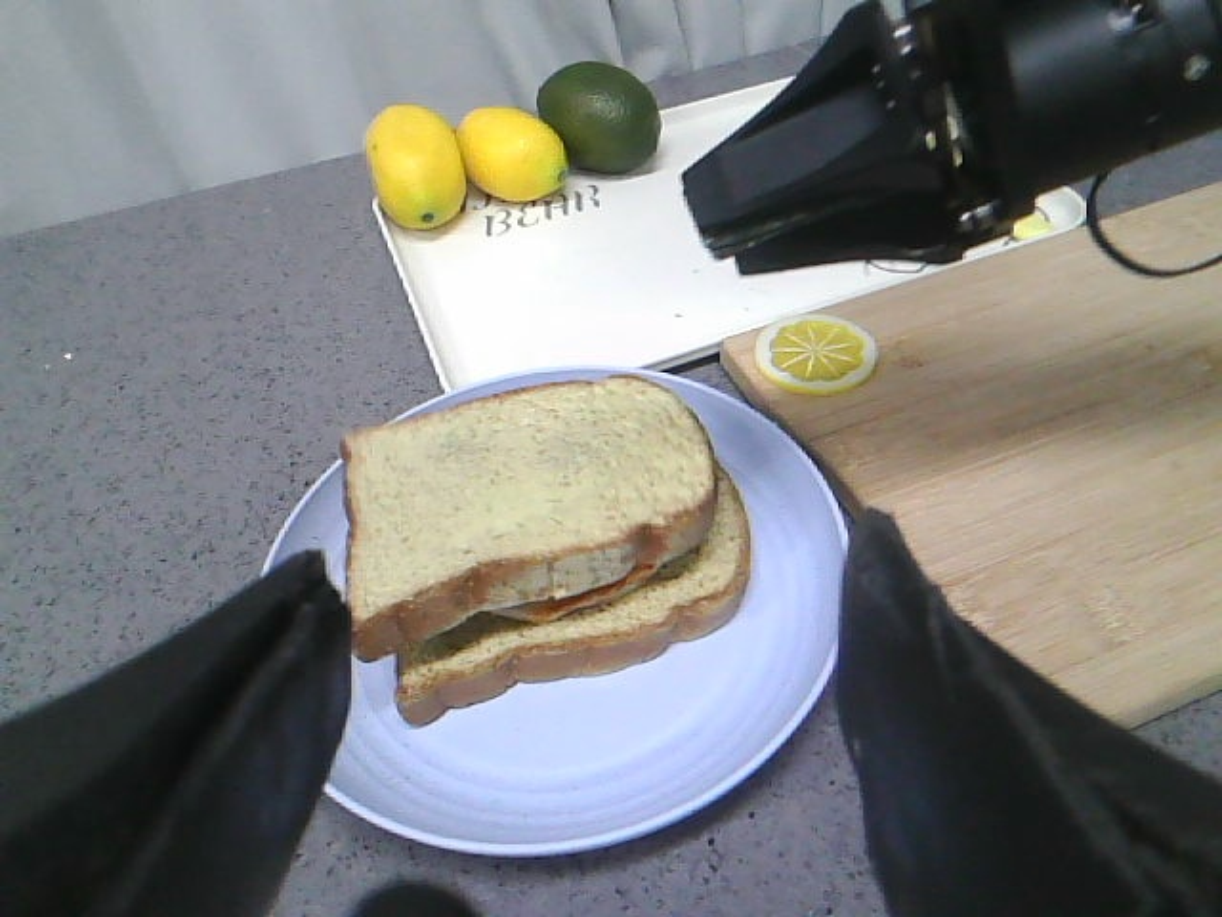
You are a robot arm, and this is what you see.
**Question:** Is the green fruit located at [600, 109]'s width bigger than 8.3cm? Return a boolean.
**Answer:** False

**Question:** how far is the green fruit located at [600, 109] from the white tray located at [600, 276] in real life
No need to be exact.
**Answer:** 12cm

